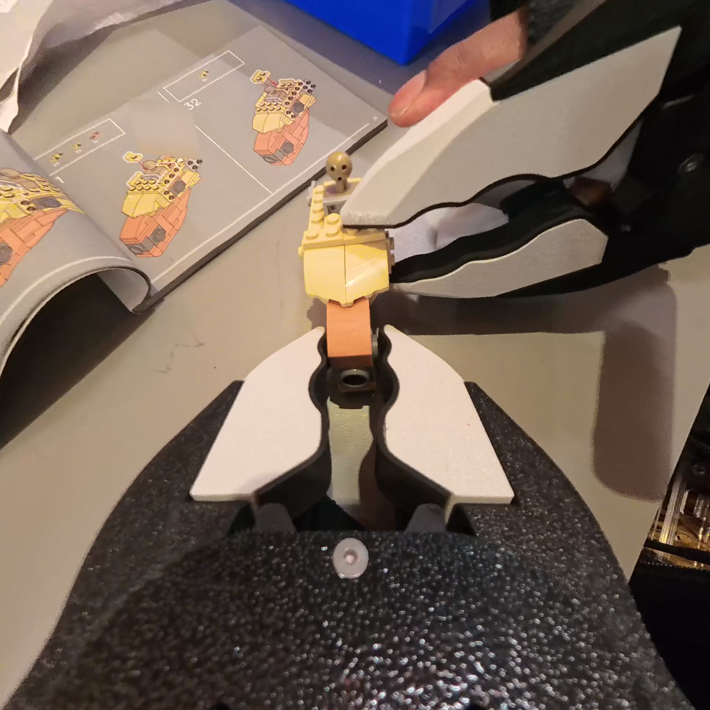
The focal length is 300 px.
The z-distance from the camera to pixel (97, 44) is 21.2 cm.
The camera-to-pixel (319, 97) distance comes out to 20.1 cm.
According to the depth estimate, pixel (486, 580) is 4.7 cm from the camera.
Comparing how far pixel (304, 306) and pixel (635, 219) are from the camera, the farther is pixel (304, 306).
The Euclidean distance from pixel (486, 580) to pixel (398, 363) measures 6.4 cm.
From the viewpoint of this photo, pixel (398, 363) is 10.2 cm away.
